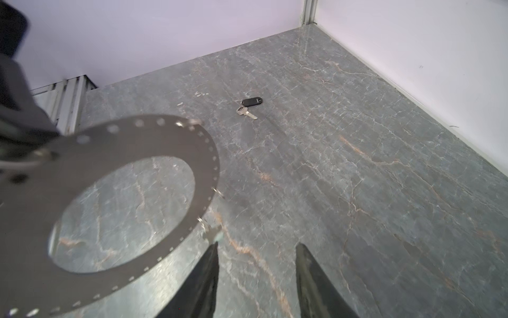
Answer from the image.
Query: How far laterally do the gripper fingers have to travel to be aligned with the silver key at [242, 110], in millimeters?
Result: left: 27mm
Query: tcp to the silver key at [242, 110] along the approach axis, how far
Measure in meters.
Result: 0.337m
